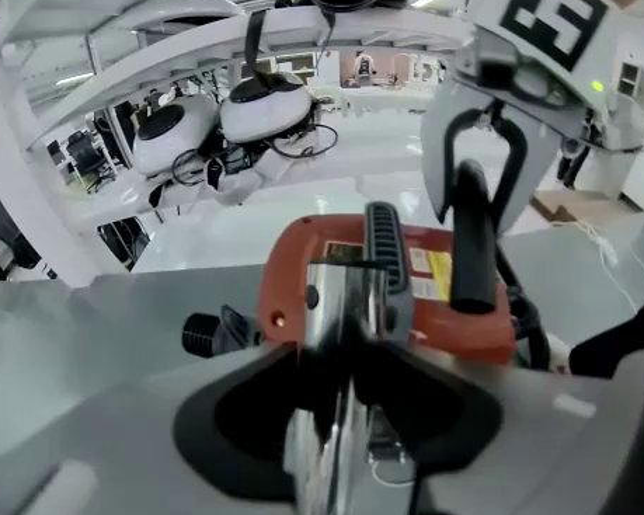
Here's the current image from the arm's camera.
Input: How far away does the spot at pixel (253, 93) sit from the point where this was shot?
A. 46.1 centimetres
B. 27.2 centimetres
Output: A.
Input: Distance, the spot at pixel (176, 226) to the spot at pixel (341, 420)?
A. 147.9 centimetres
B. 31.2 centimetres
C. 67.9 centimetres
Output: A.
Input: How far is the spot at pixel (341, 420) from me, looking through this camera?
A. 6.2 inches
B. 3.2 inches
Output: B.
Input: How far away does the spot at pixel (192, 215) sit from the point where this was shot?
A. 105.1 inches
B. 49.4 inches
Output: B.
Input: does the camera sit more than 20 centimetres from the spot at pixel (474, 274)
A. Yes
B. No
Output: B.
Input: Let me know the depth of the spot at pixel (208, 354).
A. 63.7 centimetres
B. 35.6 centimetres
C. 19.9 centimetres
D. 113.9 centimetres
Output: C.
